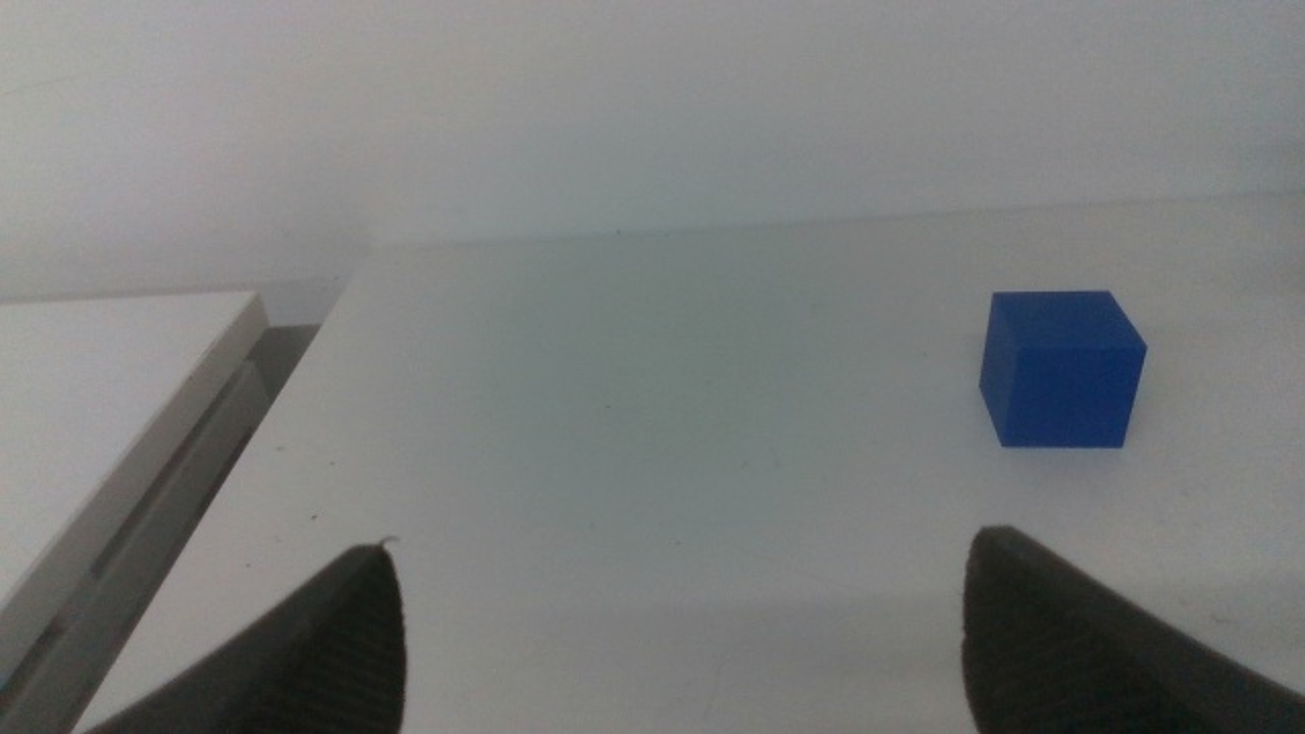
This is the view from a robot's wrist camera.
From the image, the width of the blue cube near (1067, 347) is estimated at 67 mm.
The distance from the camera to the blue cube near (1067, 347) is 381 mm.
